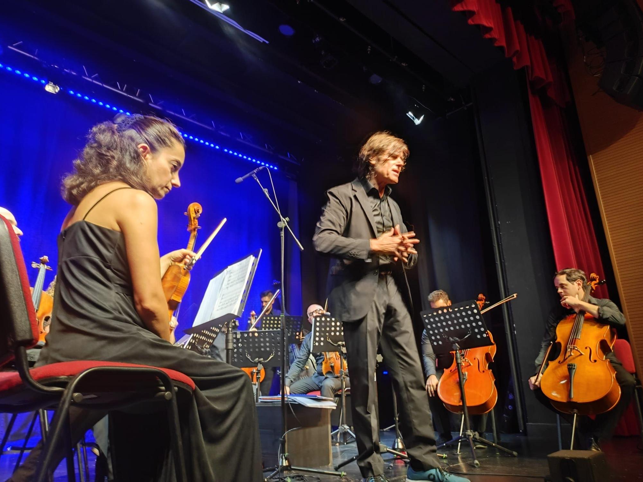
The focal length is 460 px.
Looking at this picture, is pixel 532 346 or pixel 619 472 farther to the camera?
pixel 532 346

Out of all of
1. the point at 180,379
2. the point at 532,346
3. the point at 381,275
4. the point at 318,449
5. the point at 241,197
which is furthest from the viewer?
the point at 241,197

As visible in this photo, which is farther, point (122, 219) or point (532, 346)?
point (532, 346)

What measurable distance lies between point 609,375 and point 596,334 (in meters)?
0.43

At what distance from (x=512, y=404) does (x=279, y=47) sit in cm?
515

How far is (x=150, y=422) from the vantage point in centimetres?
171

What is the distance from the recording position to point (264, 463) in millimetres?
3781

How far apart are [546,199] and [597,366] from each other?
222cm

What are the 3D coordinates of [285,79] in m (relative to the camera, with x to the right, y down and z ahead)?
(-0.52, -2.32, 6.60)

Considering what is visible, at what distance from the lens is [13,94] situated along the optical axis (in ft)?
19.8

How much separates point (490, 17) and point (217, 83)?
3.64 m

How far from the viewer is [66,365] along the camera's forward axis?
3.86ft

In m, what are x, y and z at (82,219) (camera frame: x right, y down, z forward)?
(-0.80, -0.07, 1.55)

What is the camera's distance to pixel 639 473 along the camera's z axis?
110 inches

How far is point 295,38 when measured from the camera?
5.70m

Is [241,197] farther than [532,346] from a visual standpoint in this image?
Yes

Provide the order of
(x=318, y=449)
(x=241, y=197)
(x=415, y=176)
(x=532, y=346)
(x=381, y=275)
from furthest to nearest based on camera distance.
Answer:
(x=241, y=197), (x=415, y=176), (x=532, y=346), (x=318, y=449), (x=381, y=275)

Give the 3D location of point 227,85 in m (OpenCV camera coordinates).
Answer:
(-1.33, -2.19, 6.50)

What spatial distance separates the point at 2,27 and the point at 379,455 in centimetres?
605

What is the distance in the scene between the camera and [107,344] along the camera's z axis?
1383 millimetres

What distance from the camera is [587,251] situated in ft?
17.4

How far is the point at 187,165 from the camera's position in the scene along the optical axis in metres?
7.88

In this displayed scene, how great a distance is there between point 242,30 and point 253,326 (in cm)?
371
